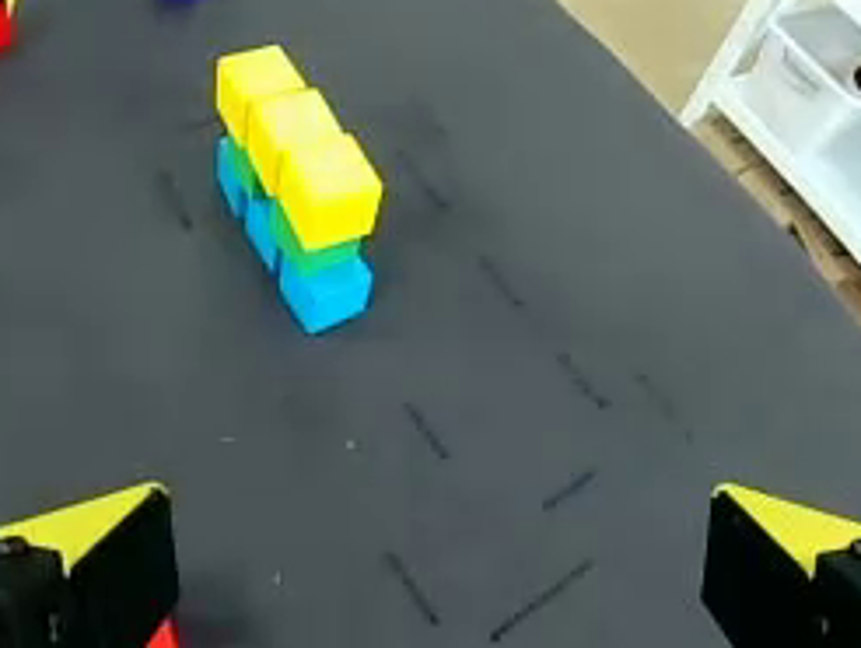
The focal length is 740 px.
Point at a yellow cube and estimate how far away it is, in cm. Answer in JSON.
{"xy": [330, 190], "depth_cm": 27.6}
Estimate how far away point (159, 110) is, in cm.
39.6
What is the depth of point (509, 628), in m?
0.273
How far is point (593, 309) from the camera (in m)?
0.391
